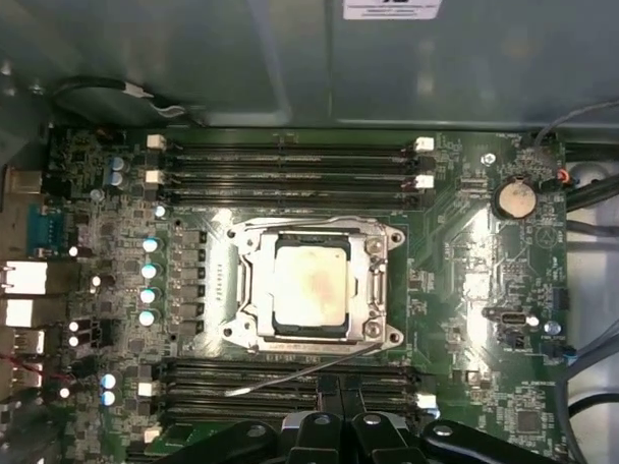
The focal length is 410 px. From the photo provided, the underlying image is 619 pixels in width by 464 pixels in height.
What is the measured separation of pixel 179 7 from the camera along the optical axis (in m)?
0.136

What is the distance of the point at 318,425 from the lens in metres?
0.109

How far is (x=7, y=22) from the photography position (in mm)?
146

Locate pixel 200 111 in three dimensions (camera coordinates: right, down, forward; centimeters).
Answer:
(-6.2, -6.8, 23.0)

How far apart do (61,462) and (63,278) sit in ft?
0.351

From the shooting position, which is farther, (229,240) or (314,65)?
(229,240)

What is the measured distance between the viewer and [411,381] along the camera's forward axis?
0.700ft

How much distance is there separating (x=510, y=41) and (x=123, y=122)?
204 millimetres

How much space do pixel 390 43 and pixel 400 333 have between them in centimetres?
14.7

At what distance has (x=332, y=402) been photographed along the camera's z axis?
0.134 m

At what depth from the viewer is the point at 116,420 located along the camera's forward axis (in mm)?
229

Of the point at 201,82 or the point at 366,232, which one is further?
the point at 366,232

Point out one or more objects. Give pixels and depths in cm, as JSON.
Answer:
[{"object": "round silver coin battery", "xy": [515, 198], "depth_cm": 22.2}, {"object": "thin silver metal locking lever", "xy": [294, 374], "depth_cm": 22.4}, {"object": "thin silvery metal cpu cover", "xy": [256, 265], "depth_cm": 22.7}]

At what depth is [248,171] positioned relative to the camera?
234 millimetres

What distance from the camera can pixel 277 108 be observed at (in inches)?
8.58

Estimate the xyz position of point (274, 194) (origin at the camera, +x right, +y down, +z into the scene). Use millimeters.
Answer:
(-20, -21, 233)

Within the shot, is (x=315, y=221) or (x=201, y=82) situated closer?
(x=201, y=82)

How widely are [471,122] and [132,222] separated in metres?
0.203
